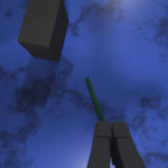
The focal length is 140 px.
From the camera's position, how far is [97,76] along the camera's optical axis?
0.681 ft

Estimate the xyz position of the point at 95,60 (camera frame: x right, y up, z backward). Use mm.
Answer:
(19, 35, -214)

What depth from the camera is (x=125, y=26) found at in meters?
0.222

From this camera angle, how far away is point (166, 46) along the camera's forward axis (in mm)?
208

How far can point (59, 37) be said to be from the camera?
20.1cm

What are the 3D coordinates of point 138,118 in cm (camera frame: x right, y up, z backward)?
(7.7, -4.8, -18.8)

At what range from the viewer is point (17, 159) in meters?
0.192

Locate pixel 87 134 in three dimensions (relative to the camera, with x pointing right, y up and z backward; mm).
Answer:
(5, -69, -190)

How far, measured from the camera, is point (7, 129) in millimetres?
202

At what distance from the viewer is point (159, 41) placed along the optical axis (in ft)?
0.693

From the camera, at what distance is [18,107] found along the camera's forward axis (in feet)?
0.682

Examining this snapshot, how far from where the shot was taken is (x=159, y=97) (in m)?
0.192
